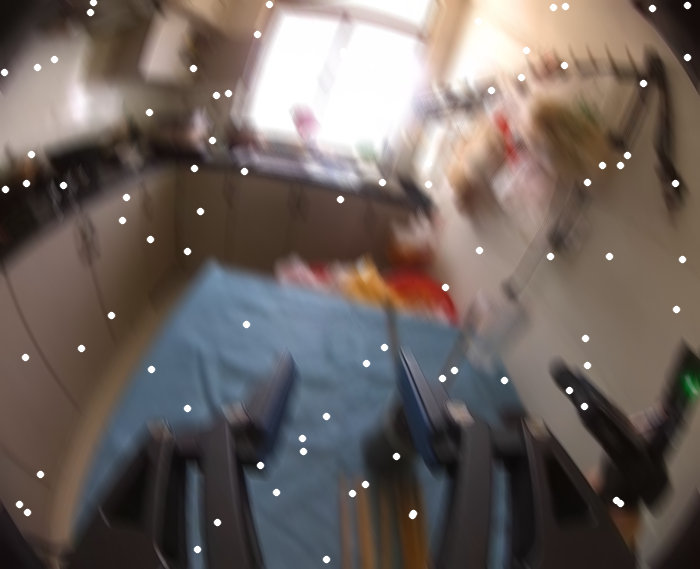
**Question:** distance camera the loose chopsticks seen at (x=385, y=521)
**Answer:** 23.4cm

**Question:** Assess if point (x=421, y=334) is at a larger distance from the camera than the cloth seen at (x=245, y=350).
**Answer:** yep

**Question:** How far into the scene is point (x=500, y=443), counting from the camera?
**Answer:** 6.5cm

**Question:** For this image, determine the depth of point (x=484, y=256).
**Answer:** 89.5cm

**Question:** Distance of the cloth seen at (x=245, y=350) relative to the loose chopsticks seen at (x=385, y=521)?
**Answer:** 32.4cm

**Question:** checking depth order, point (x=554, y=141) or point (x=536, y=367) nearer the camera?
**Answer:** point (x=554, y=141)

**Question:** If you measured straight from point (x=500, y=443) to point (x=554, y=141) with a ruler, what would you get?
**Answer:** 63.8cm

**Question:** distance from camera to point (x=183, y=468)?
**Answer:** 6.0cm

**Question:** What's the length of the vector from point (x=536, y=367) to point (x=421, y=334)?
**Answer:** 35.0cm

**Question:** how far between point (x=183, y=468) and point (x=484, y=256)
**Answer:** 101.7cm

